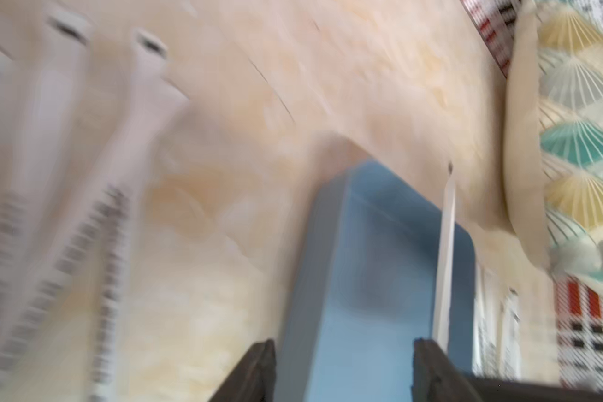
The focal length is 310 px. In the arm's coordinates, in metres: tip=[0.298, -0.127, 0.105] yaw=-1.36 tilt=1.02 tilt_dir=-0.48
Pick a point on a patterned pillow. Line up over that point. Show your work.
Patterned pillow: pixel (602, 183)
Where the gripper would land: (210, 321)
Error right in the image ≈ 0.408 m
Error up in the image ≈ 0.112 m
Image right, in the arm's axes = (cos(yaw), sin(yaw)) = (cos(-1.36), sin(-1.36)) = (0.209, -0.978)
Image up, in the arm's axes = (-sin(yaw), cos(yaw)) = (0.978, 0.209)
Move = error right · image right + error up · image up = 0.408 · (0.209, -0.978) + 0.112 · (0.978, 0.209) = (0.195, -0.376) m
Goal = tip + move = (0.298, -0.127) + (0.195, -0.376) = (0.493, -0.503) m
Distance to move = √(0.195² + (-0.376)²) = 0.424 m
Lined up to begin with (within 0.02 m)? 0.424 ≥ 0.02, so no
